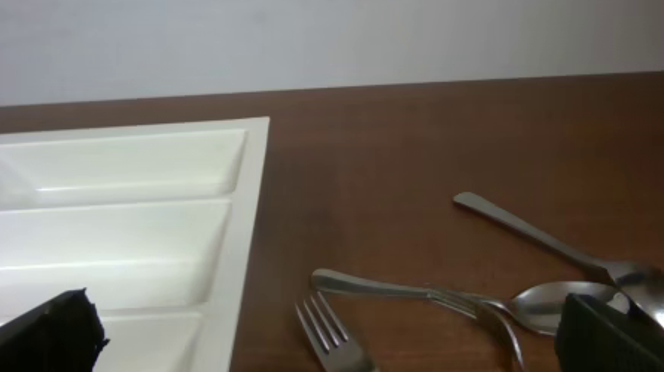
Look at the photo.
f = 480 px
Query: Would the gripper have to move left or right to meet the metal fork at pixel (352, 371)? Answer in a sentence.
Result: To reach the metal fork at pixel (352, 371), the hand has to go right.
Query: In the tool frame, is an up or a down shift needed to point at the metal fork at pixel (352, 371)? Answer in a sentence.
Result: To aim directly at the metal fork at pixel (352, 371), the end effector must shift, in its own frame, down.
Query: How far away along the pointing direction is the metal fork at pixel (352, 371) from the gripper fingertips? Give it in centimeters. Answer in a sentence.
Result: To be level with the metal fork at pixel (352, 371), the gripper must still advance 12.1cm.
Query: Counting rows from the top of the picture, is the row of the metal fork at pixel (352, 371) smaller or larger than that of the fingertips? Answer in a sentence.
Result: The row number is larger for the metal fork at pixel (352, 371).
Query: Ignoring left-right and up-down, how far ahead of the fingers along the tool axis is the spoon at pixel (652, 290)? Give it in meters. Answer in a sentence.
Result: Along the tool axis, the spoon at pixel (652, 290) sits beyond the tool tip by 0.171m.
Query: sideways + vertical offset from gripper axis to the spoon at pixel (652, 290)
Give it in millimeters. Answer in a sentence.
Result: To center the spoon at pixel (652, 290) on the tool axis, the gripper moves 212mm to the right and 146mm down.
